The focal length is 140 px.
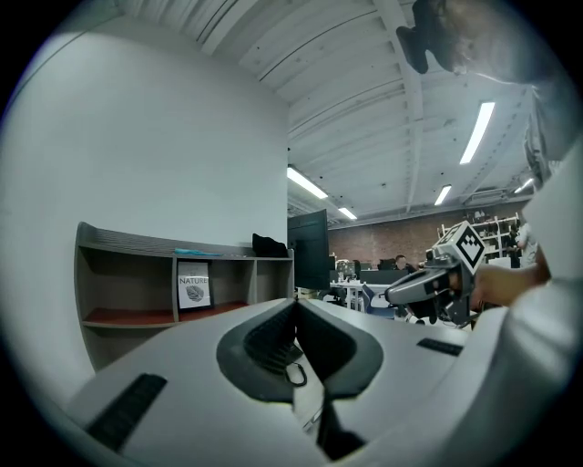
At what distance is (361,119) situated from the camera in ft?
4.474

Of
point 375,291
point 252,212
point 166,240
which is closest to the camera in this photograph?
point 166,240

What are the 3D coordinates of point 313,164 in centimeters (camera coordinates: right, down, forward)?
(37.4, -126.1, 237.6)

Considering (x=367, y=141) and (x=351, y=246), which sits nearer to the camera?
(x=367, y=141)

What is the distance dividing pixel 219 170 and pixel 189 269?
1.587 feet

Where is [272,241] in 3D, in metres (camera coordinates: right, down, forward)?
(-0.113, 0.046, 0.741)

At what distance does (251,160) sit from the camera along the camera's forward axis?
0.779 m

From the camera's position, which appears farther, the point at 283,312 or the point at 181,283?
the point at 181,283

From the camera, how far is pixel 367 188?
3.100 m

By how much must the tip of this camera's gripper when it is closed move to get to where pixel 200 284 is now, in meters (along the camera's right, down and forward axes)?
(-0.375, 0.150, 0.357)

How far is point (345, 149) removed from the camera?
1.940 meters

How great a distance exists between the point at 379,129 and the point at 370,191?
1.936m

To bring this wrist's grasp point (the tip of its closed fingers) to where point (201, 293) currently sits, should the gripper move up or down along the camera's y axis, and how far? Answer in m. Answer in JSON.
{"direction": "down", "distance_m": 0.184}

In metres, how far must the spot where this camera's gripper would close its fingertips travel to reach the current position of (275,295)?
0.778

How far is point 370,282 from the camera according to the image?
2.174 metres

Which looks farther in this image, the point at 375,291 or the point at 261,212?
the point at 375,291

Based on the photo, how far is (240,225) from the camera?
0.675 metres

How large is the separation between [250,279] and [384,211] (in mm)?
5240

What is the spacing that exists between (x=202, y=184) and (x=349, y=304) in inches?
115.21

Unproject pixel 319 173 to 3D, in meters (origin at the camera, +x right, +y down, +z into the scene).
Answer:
(0.524, -1.205, 2.652)

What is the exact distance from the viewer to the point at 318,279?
116.2cm

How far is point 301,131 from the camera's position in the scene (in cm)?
166.2

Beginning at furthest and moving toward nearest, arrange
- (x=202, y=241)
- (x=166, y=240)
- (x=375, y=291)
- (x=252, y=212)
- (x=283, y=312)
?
(x=375, y=291), (x=252, y=212), (x=202, y=241), (x=166, y=240), (x=283, y=312)

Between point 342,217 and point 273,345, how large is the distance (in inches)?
209.74

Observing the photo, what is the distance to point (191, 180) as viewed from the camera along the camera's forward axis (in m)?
0.498

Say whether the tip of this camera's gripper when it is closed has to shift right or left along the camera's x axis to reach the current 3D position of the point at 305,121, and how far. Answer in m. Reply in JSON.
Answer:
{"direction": "right", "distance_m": 0.148}

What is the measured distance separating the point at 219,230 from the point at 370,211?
5.050 metres
